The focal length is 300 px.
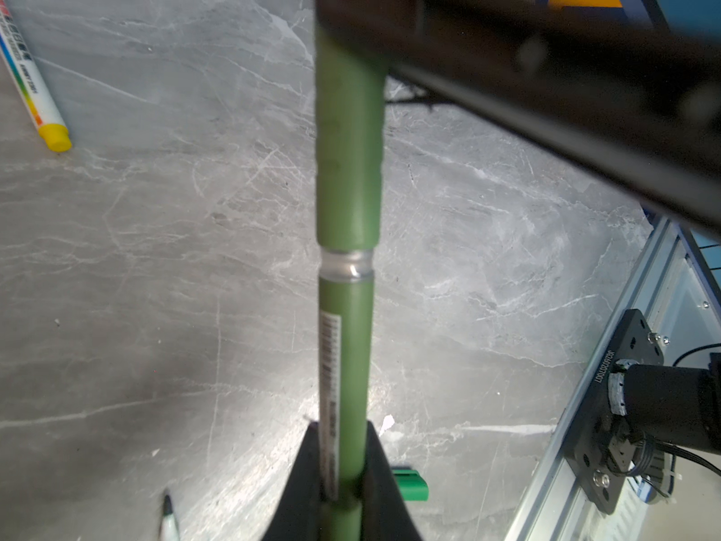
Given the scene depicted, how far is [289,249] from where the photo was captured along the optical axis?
18.1cm

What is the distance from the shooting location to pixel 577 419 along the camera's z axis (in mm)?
283

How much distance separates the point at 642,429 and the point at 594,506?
8.0 cm

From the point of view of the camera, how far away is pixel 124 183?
0.14 m

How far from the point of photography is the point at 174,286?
0.15 meters

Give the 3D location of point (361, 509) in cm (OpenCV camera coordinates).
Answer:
(0.0, 5.2, 7.1)

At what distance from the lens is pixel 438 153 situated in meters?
0.26

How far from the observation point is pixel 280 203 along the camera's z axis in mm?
183

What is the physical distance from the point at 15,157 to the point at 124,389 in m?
0.11

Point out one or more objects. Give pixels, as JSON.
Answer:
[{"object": "dark green pen cap", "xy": [349, 141]}]

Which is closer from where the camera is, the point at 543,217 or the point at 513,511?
the point at 513,511

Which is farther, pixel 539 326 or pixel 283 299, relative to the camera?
pixel 539 326

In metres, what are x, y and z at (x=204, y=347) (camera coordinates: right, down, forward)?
(-0.080, 0.037, 0.150)

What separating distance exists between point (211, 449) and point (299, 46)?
24.0 centimetres

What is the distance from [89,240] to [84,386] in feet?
0.20

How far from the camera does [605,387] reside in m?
0.30

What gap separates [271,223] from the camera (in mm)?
178

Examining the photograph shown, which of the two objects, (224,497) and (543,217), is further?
(543,217)
